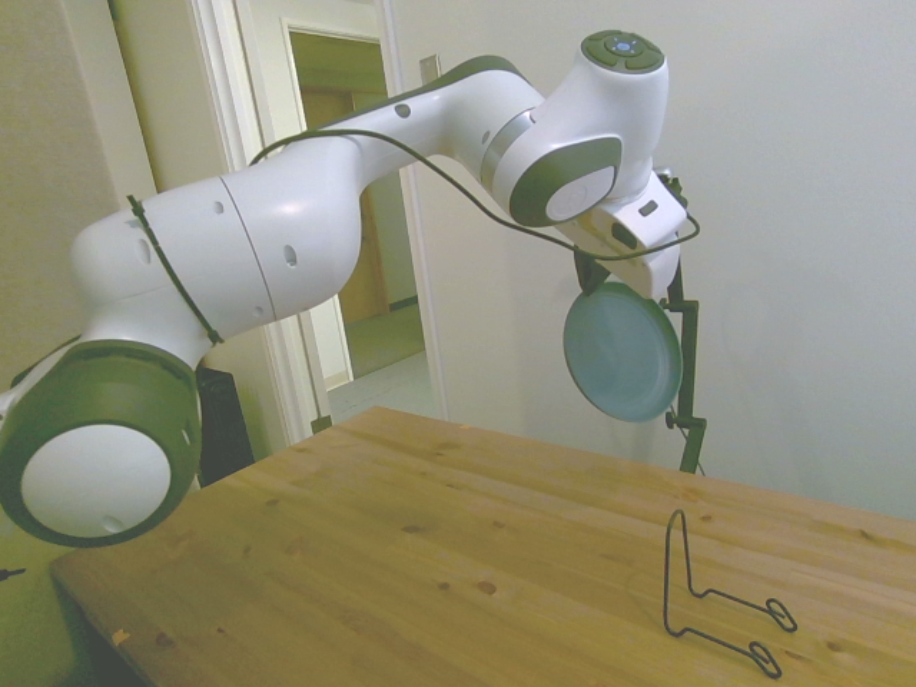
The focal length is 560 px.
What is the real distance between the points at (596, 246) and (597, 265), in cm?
4.1
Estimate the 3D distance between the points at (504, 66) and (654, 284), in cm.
26.3
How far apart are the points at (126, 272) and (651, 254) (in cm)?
45.9
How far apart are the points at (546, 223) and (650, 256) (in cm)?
13.7
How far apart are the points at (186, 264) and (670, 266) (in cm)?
45.9
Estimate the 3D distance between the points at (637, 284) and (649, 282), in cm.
2.6
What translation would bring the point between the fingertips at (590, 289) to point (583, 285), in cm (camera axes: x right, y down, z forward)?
-1.3, -0.4, -1.6
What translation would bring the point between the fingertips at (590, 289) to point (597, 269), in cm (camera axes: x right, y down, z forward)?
-0.8, -1.8, -7.0
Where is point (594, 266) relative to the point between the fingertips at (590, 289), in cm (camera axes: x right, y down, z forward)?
-1.1, -2.1, -6.9
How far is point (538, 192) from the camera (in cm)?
46.4
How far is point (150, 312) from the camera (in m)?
0.352
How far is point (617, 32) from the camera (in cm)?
46.5
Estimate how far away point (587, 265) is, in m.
0.698
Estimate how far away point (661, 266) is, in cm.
57.8
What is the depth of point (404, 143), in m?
0.502
